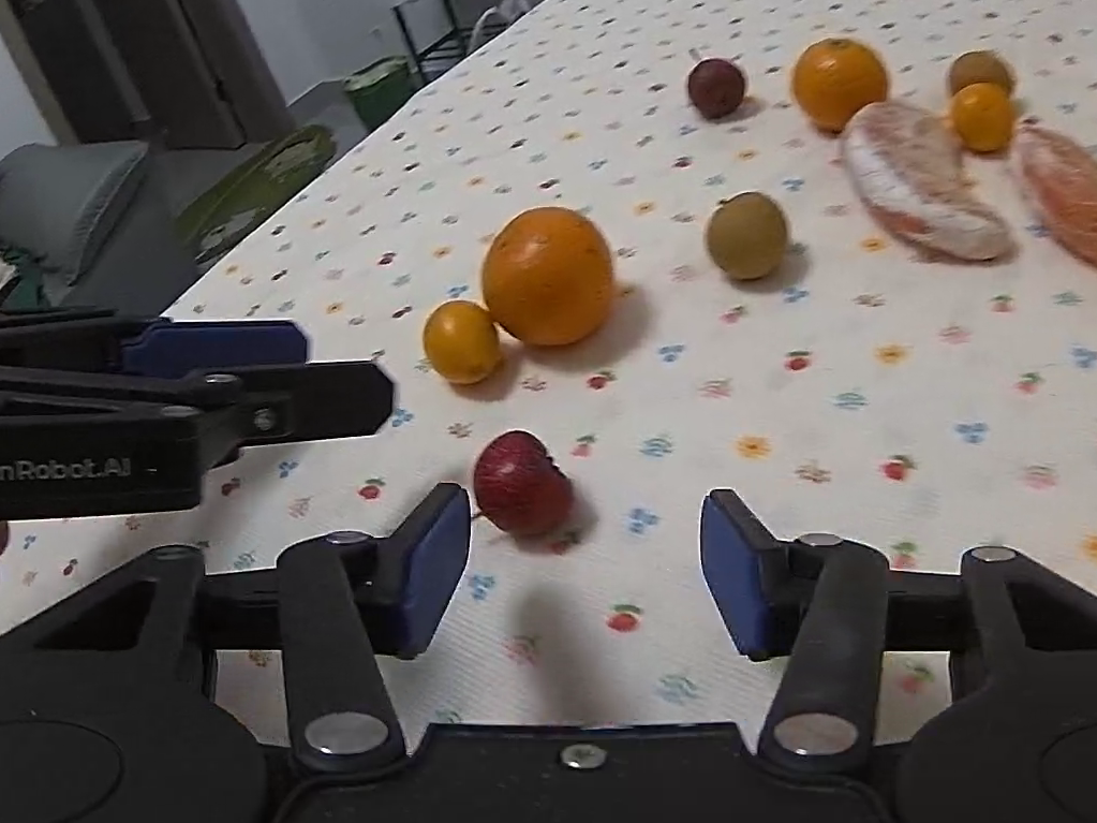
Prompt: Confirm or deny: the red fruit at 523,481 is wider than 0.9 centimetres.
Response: Yes.

